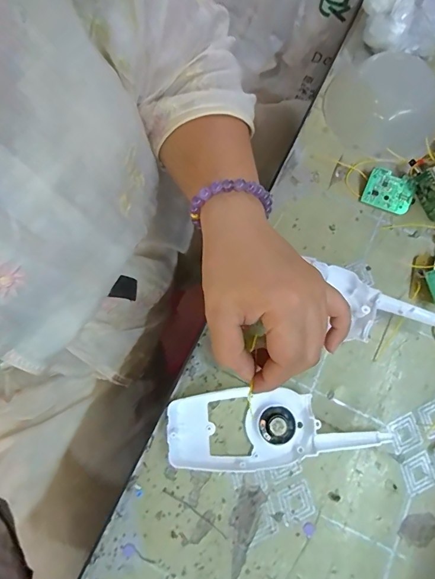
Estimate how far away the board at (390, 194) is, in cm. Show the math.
Opposite edges: (366, 182), (413, 200)
Physical size ≈ 4.6 cm
Size in the image = √((413 - 366)² + (200 - 182)²) = 50 px
Focal length ≈ 370 px
Distance from the camera = focal length × physical size / size in the image = 370 × 4.6 / 50 = 34.0 cm
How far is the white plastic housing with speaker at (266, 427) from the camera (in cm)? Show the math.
Opposite edges: (166, 434), (392, 435)
Physical size ≈ 17.3 cm
Size in the image = √((392 - 166)² + (435 - 434)²) = 226 px
Distance from the camera = focal length × physical size / size in the image = 370 × 17.3 / 226 = 28.3 cm
